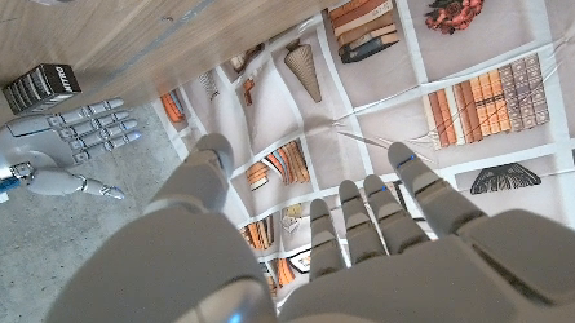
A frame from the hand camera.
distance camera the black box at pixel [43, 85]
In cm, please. 51.8 cm
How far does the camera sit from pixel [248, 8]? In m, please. 0.511 m
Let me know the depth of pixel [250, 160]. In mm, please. 891 mm
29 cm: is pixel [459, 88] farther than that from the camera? yes
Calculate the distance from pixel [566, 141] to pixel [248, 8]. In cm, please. 56.2 cm
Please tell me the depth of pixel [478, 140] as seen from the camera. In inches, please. 19.7 in
